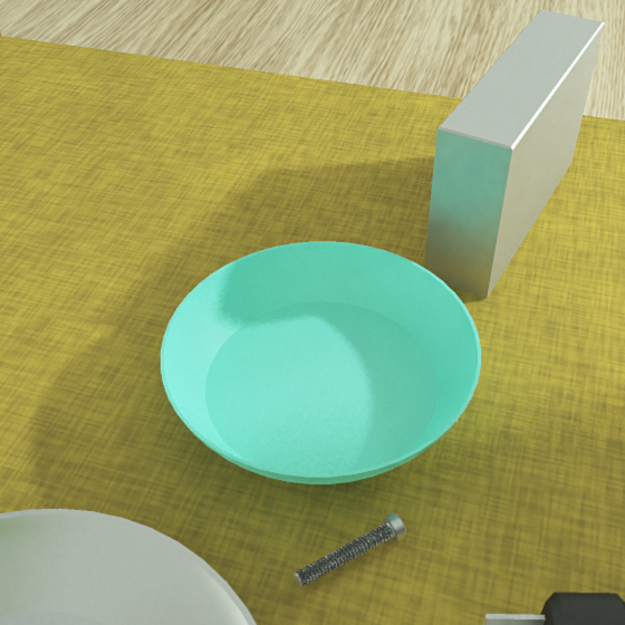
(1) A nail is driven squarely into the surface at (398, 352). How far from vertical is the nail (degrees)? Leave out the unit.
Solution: 0
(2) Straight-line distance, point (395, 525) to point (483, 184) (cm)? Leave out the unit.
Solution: 14
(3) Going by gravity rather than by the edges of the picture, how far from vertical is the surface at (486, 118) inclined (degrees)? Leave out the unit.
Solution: 90
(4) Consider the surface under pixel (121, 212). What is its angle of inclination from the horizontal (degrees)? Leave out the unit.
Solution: 0
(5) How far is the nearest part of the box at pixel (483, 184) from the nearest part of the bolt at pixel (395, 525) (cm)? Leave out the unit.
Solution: 13
